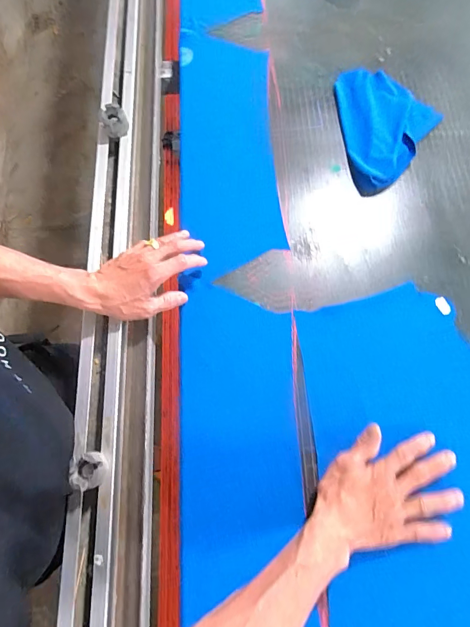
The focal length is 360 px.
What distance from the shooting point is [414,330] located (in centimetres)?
48.5

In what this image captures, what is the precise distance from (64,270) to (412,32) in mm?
656

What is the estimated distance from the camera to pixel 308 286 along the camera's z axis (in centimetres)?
50.6

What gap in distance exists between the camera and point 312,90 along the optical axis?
1.950 ft

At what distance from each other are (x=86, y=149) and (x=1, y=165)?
328mm

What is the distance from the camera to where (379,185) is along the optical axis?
528 mm

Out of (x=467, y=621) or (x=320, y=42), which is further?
(x=320, y=42)

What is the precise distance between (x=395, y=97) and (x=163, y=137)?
53.4 centimetres

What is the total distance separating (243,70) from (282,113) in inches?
3.96

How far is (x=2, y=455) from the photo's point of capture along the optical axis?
25.2 centimetres

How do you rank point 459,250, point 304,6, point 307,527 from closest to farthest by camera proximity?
point 307,527
point 459,250
point 304,6

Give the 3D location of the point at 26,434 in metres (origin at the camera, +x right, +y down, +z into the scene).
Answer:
(-0.172, 0.100, 0.301)

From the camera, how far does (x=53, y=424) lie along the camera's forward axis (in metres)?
0.364

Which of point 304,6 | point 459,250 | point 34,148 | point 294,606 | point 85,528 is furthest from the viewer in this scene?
point 34,148

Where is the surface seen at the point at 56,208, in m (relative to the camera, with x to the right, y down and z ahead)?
(-0.713, -0.421, 1.454)

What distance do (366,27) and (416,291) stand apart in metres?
0.458

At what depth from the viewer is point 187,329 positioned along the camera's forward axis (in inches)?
20.32

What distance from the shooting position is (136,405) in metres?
0.460

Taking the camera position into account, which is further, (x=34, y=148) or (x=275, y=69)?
(x=34, y=148)

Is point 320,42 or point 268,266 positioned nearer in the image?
point 268,266

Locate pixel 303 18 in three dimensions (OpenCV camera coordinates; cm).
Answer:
(11.7, -50.5, 62.2)

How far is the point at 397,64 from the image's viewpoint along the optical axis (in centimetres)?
59.6

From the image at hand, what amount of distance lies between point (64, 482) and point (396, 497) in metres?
0.347
